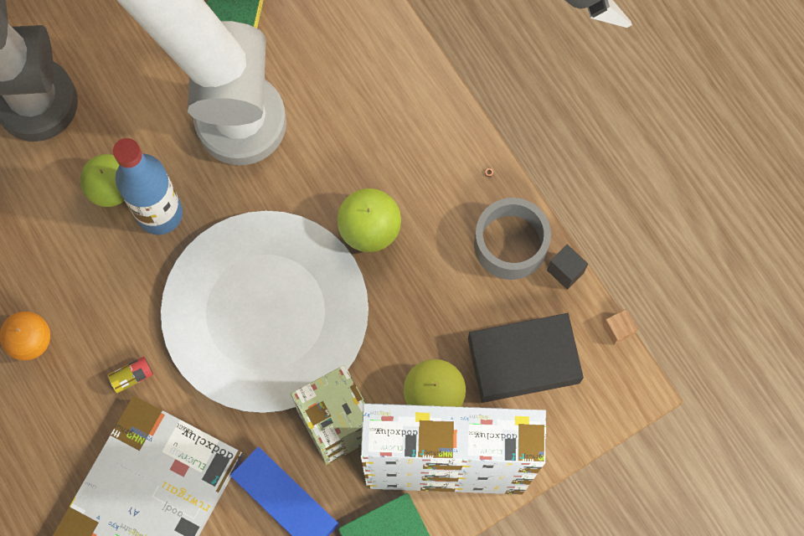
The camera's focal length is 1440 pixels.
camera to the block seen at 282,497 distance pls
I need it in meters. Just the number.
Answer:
1.72
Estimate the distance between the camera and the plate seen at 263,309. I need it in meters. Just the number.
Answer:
1.81
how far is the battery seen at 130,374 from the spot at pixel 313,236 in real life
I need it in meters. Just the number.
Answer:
0.29
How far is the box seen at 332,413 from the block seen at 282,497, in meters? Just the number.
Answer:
0.14
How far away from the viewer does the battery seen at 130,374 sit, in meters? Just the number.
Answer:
1.76
